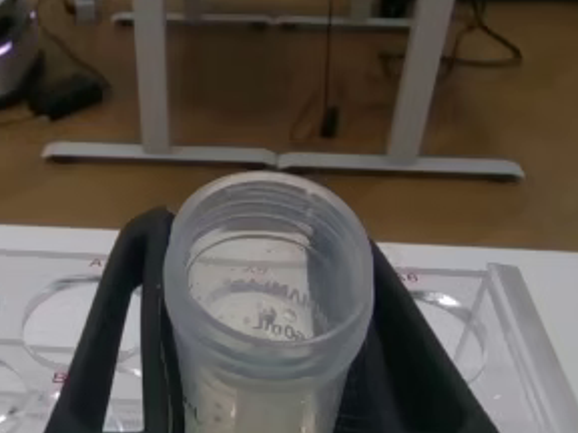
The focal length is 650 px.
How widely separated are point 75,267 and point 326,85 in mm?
1950

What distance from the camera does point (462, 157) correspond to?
176.7 centimetres

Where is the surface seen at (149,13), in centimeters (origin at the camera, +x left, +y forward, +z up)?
(30.4, 141.2, 43.9)

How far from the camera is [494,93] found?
2.08 meters

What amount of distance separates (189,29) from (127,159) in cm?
89.2

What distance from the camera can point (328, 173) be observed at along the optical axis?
5.430ft

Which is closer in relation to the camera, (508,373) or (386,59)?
(508,373)

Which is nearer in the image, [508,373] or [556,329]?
[508,373]

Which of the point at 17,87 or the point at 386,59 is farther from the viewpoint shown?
the point at 386,59

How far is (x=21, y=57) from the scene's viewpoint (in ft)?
6.18

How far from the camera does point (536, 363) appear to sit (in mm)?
144

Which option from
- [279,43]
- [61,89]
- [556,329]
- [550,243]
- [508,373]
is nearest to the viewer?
[508,373]

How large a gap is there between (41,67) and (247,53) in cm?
68.0

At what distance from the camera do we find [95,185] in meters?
1.54

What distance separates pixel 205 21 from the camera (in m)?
2.42

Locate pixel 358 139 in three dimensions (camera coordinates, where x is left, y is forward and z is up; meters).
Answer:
(-0.177, 1.813, 0.204)

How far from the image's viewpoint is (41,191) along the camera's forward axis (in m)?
1.50

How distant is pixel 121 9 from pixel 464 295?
259.1 cm

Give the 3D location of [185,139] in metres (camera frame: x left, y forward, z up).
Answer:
(0.282, 1.758, 0.207)

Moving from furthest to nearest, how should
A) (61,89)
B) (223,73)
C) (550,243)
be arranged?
(223,73) > (61,89) > (550,243)

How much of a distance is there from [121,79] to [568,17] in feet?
5.47

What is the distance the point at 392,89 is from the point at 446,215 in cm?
63.4

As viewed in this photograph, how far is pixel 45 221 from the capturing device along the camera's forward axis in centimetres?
141.5
